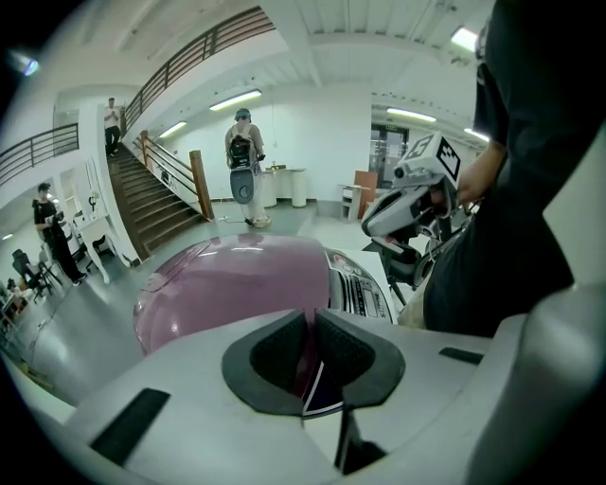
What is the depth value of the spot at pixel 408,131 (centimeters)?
About 347.8 centimeters
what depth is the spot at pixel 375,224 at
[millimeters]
About 180 millimeters
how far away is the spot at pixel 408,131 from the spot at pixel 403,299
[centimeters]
About 546.6 centimeters
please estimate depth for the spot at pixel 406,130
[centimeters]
About 349.4 centimeters
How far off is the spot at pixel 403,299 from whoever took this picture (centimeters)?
About 110.2 centimeters
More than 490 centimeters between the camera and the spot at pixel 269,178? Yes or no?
No
